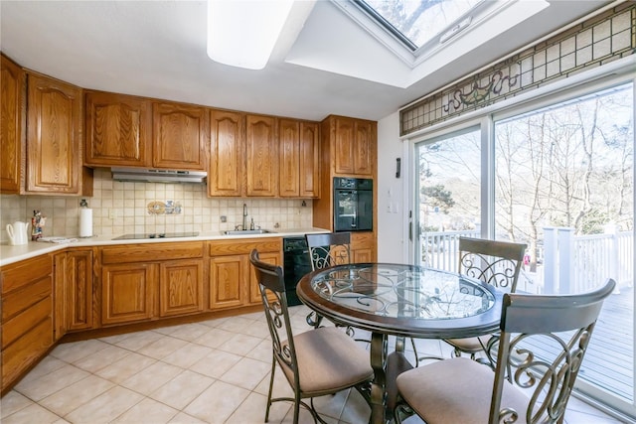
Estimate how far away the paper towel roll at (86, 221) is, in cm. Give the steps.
Edge pixels: (86, 207), (85, 237)
Actual size ≈ 29.9 cm
Apparent size = √((86 − 85)² + (237 − 207)²) = 30 px
Focal length ≈ 270 px
Depth = focal length × actual size / apparent size = 270 × 29.9 / 30 = 269.1 cm
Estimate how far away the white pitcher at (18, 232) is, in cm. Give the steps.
Edge pixels: (17, 221), (17, 245)
Actual size ≈ 19.7 cm
Apparent size = 245 − 221 = 24 px
Depth = focal length × actual size / apparent size = 270 × 19.7 / 24 = 221.6 cm
